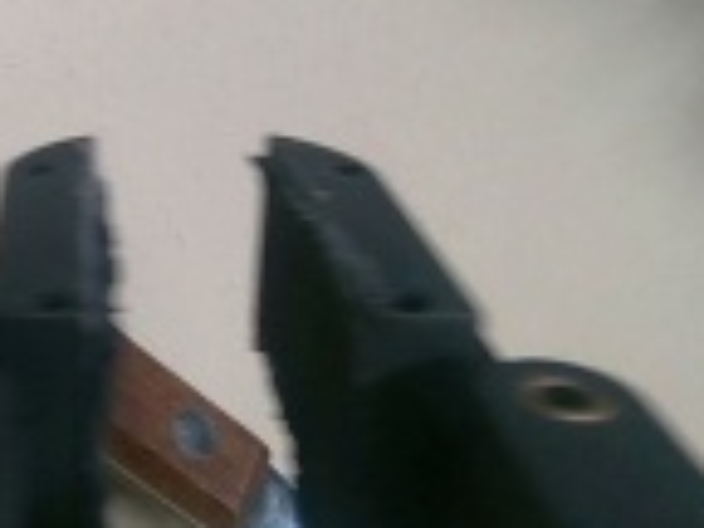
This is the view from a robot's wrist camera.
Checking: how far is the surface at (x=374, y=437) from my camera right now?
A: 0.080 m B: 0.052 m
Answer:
A
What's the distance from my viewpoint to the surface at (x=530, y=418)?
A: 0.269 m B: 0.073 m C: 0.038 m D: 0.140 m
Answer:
B
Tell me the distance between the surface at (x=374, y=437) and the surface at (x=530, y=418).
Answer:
0.012 m
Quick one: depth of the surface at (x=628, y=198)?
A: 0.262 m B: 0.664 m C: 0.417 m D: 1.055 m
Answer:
A
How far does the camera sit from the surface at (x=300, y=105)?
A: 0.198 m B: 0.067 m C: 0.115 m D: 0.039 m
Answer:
A
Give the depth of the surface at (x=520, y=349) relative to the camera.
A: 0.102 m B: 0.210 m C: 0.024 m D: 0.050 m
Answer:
B
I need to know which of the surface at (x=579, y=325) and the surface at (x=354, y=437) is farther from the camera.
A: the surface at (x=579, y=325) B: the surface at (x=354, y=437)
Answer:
A
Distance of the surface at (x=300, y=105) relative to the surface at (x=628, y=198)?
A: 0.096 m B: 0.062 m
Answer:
A
